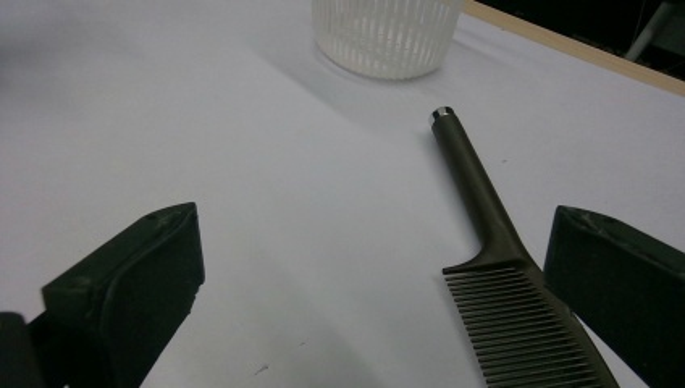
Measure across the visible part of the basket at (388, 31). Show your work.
Actual span ≈ 11.8 cm
Edges: (314, 40), (451, 40)
Span in the image = 451 − 314 = 137 px
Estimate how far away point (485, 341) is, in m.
0.152
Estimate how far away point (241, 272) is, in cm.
17.3
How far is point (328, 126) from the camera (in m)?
0.252
